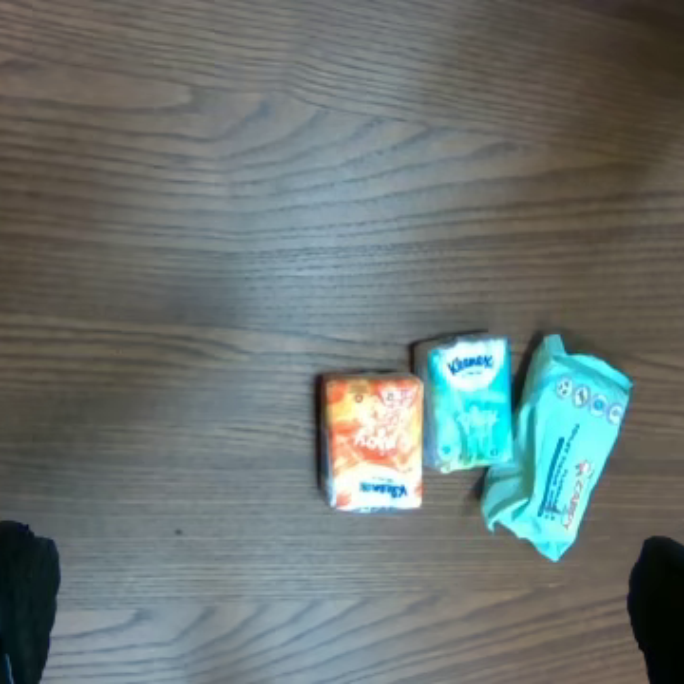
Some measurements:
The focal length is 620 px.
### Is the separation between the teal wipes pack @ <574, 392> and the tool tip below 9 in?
no

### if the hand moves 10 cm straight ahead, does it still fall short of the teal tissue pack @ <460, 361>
yes

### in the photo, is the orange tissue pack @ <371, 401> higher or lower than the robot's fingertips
higher

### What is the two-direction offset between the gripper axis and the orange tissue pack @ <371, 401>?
right: 0.017 m / down: 0.100 m

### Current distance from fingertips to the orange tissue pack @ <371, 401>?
0.233 m

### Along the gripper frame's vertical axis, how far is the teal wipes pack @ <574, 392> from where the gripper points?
down: 0.116 m

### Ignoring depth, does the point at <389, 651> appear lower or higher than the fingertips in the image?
lower

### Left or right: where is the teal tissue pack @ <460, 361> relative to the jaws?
right

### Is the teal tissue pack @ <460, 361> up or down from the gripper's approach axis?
down

